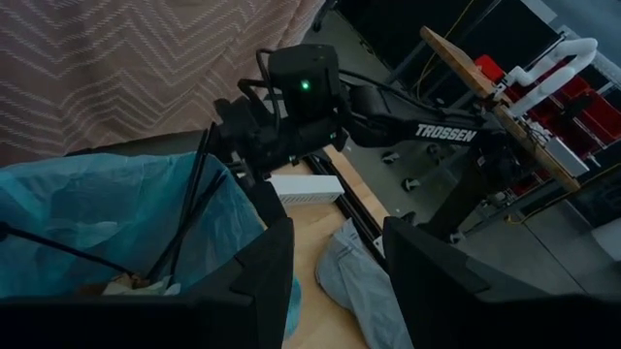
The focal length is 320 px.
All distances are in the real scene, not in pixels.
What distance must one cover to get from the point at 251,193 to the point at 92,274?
0.18 metres

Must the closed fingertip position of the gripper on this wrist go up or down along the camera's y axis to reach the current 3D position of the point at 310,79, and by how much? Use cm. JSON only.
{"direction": "up", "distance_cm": 12.3}

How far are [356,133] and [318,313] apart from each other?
369 mm

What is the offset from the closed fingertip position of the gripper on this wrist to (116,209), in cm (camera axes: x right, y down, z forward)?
(-18.7, 1.0, 17.1)

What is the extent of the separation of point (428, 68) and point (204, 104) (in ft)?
10.40

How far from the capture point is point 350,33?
4819 mm

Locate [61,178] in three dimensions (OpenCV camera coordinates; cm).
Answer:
(-18.9, 0.1, 23.4)

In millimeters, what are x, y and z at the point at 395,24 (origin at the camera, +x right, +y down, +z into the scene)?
(1211, -2234, 4566)

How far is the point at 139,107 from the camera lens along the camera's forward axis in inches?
47.05

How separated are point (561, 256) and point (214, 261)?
486.0 centimetres

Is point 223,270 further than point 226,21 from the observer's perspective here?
No

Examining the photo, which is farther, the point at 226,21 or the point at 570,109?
the point at 570,109

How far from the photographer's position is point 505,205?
2.88 metres

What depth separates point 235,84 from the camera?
1.42m

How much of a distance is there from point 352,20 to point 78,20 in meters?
4.85

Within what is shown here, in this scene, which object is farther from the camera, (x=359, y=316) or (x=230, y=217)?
(x=359, y=316)

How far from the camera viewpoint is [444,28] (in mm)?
4160

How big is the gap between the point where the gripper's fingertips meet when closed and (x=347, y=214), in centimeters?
69.8

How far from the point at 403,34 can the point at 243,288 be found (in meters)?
5.10

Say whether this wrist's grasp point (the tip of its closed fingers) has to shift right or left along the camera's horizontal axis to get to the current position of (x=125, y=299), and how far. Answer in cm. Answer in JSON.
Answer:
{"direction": "left", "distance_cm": 3.2}

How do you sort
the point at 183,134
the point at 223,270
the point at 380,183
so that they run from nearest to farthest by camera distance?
the point at 223,270
the point at 183,134
the point at 380,183

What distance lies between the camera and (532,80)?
2.18m

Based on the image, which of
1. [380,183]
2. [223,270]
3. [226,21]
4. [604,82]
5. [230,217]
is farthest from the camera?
[604,82]

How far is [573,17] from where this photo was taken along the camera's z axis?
3.66 meters

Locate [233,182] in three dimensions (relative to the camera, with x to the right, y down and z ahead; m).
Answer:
(-0.084, 0.006, 0.333)

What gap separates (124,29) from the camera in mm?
914

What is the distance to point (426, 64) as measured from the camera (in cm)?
376.9
